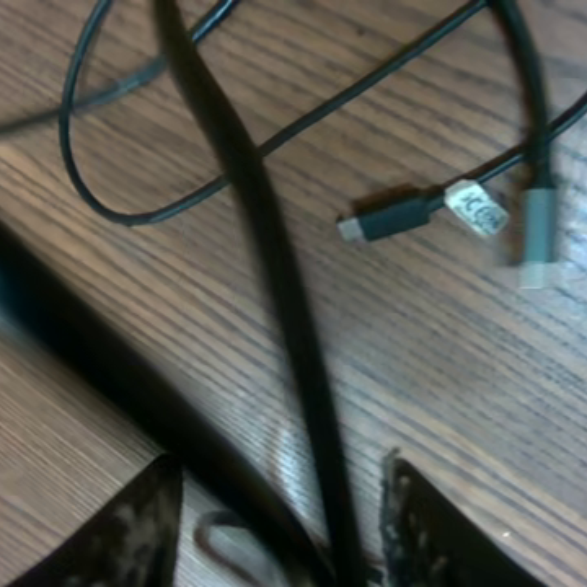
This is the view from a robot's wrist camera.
- If a visual-servo error is the silvery plug at 538,242's pixel position minus the black plug at 395,219's, does the x part of that error point left or right?
[A] right
[B] left
- A
- If the silvery plug at 538,242 is dragged toward the black plug at 395,219, which side of the silvery plug at 538,242 trails, right or left?
[A] left
[B] right
- B
